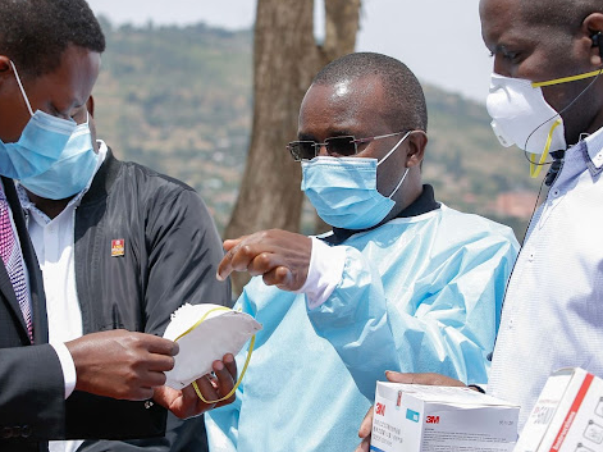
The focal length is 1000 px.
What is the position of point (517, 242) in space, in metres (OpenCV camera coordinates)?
(0.72, 0.06, 3.38)

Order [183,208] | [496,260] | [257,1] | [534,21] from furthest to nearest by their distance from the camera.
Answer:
[257,1] → [183,208] → [496,260] → [534,21]

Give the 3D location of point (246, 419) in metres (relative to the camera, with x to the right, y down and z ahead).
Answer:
(-0.18, 0.65, 3.32)

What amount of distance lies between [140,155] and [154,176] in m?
67.5

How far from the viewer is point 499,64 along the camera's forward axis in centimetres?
253

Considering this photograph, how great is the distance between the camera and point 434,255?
326 cm

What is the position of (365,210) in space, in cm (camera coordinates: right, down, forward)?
(22, -5, 339)

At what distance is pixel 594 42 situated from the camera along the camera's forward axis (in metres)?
2.39

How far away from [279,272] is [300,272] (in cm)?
10

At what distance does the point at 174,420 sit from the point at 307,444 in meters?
0.62

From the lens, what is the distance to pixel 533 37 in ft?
7.98

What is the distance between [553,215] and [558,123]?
231 millimetres

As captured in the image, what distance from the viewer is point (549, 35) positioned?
242 centimetres

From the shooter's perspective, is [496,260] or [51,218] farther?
[51,218]

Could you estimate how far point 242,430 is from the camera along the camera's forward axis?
330 centimetres

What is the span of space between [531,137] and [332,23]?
5.17 metres

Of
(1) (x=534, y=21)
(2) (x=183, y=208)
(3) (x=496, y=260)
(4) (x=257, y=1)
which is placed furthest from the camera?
(4) (x=257, y=1)

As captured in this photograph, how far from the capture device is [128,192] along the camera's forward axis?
12.6 feet

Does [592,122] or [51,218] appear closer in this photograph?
[592,122]

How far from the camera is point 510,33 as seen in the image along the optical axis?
8.08 ft

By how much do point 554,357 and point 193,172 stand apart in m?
66.9

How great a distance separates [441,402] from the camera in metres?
2.16

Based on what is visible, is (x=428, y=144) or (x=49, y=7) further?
(x=428, y=144)
